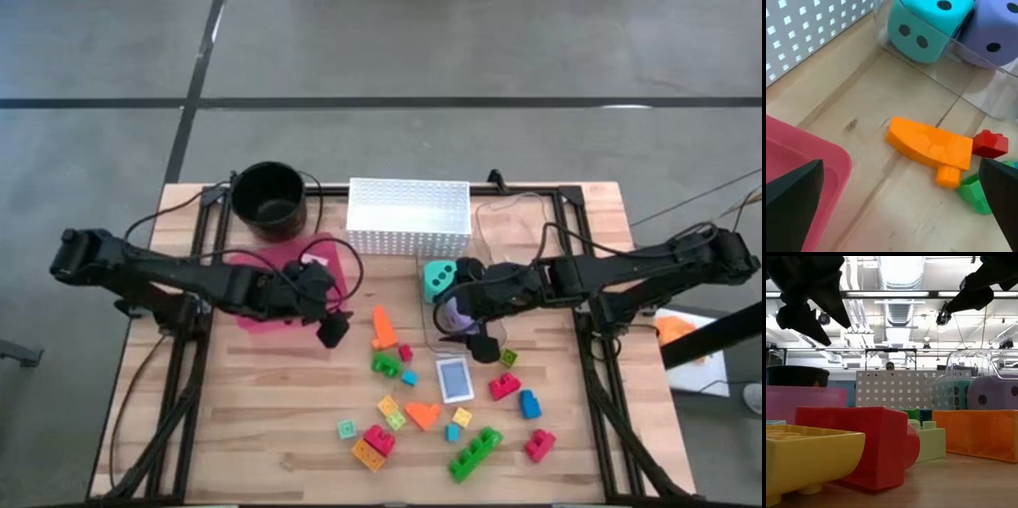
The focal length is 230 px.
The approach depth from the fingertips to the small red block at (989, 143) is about 141 mm.
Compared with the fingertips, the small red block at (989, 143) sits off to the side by 112 mm to the right.
